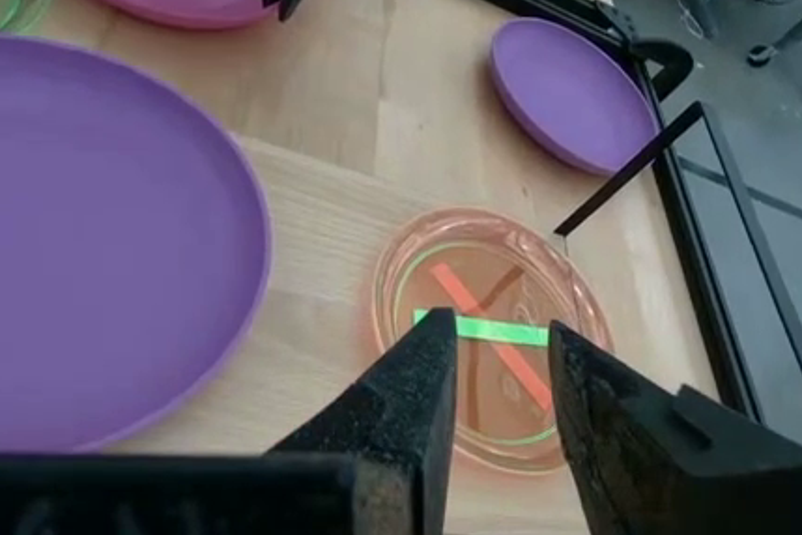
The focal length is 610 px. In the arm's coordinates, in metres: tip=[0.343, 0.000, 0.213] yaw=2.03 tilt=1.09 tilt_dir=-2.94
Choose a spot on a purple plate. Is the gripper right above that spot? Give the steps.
Purple plate: pixel (51, 221)
Spot straight below the gripper: (263, 529)
Offset right in the image ≈ -0.114 m
Offset up in the image ≈ 0.110 m
Image right, in the arm's axes = (cos(yaw), sin(yaw)) = (cos(2.03), sin(2.03)) = (-0.443, 0.896)
Image up, in the arm's axes = (-sin(yaw), cos(yaw)) = (-0.896, -0.443)
Move = offset right * image right + offset up * image up = -0.114 * (-0.443, 0.896) + 0.110 * (-0.896, -0.443) = (-0.048, -0.151) m
Goal = tip + move = (0.343, 0.000) + (-0.048, -0.151) = (0.295, -0.151) m
Distance to move = sqrt((-0.048)^2 + (-0.151)^2) = 0.158 m
Lined up (within 0.02 m)? 0.158 >= 0.02, so no
